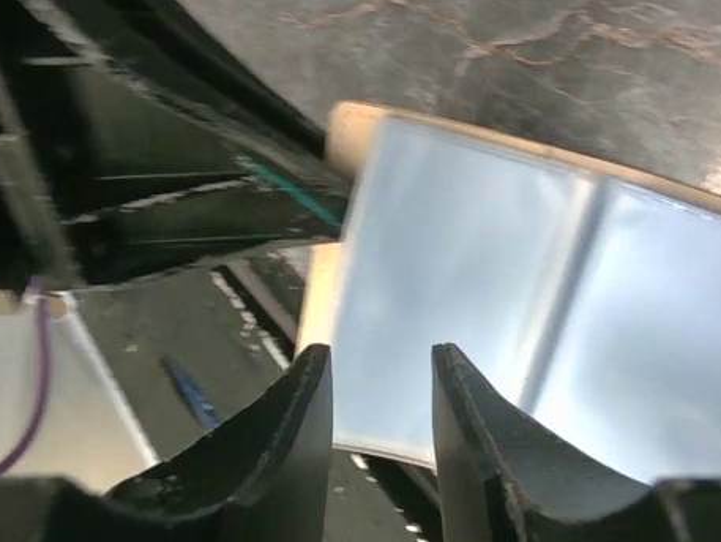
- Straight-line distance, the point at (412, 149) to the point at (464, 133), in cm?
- 1.5 centimeters.
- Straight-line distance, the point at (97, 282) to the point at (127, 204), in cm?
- 2.4 centimeters.
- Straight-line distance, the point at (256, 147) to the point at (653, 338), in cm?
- 11.0 centimeters.
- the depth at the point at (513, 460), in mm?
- 82 millimeters.
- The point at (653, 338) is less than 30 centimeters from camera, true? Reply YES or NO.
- YES.
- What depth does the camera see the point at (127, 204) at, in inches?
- 6.8 inches.
